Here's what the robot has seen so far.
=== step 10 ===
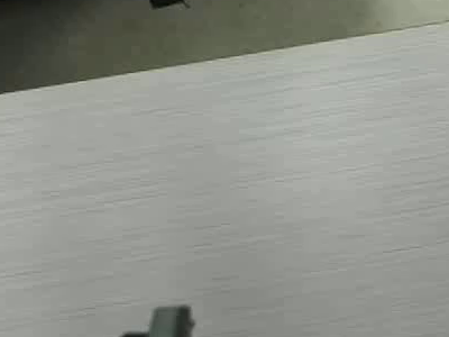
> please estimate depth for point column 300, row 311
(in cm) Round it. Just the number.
54
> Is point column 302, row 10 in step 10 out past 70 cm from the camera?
Yes.
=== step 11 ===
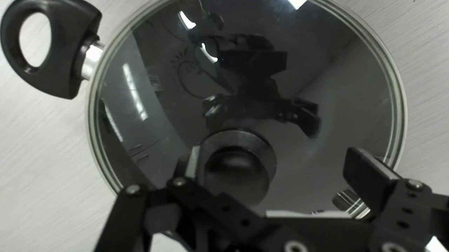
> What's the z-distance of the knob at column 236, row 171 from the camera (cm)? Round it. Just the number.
17
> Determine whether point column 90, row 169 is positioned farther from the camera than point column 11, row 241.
No.
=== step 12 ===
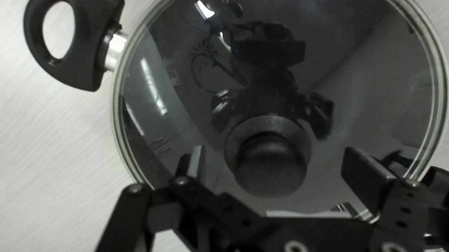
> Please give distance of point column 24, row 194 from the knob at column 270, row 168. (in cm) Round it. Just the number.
47
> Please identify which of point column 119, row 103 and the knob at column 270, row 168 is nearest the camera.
knob at column 270, row 168
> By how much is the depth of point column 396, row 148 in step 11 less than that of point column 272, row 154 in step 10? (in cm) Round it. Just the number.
33
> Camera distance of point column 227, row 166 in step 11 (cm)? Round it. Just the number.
17
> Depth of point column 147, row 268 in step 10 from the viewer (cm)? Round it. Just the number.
53
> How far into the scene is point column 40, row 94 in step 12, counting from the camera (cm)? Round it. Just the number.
34
